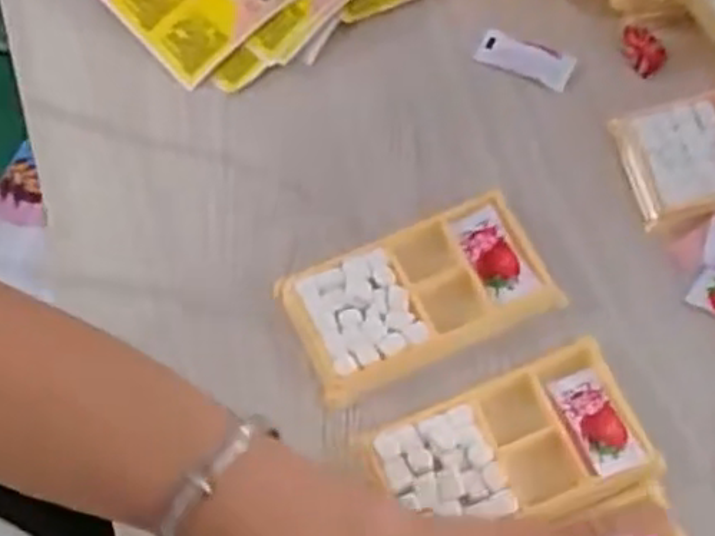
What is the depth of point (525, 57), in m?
0.52
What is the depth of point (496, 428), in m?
0.41
